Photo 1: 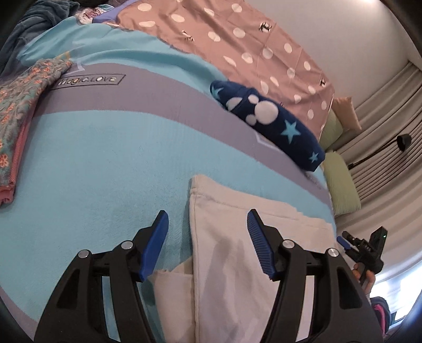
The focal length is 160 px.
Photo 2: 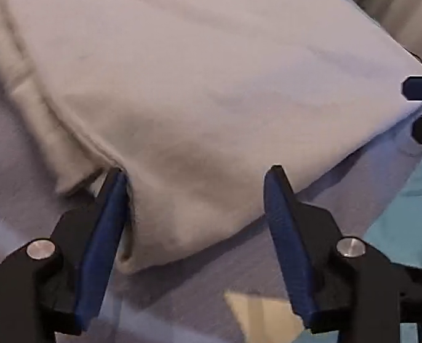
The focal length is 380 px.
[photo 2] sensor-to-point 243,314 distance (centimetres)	13.2
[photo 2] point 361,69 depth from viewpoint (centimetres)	30.6
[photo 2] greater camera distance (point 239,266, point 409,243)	point 409,243
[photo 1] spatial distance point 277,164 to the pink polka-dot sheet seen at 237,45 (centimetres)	69.0
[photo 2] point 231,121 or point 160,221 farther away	point 231,121
